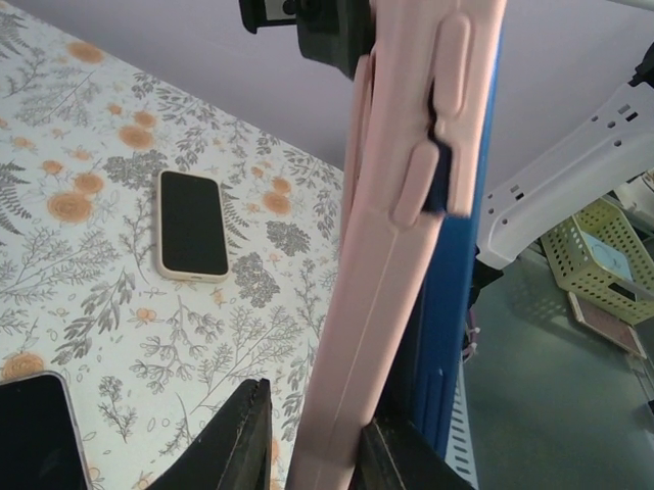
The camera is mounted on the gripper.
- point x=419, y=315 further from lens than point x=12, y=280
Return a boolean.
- false
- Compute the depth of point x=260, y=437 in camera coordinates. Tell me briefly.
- Somewhere near 8.0 cm.
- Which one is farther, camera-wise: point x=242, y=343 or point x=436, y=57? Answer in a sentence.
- The more distant is point x=242, y=343.
